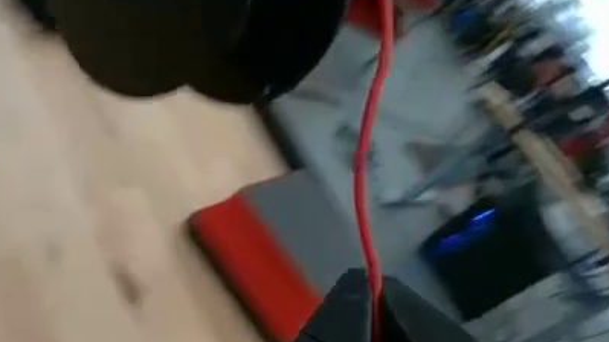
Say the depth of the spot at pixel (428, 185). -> 2.838 m.
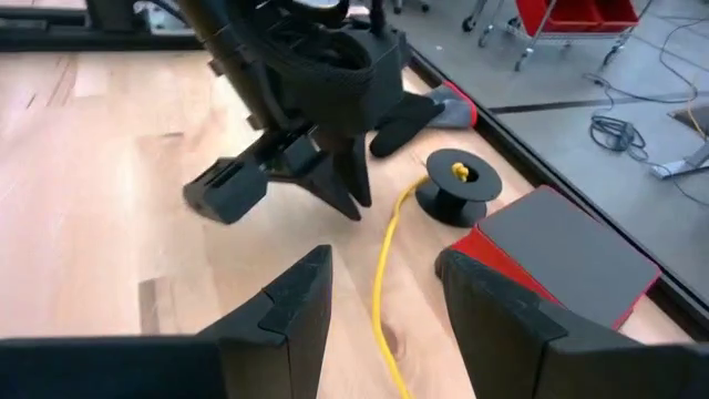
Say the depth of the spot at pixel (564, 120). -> 2.195 m.
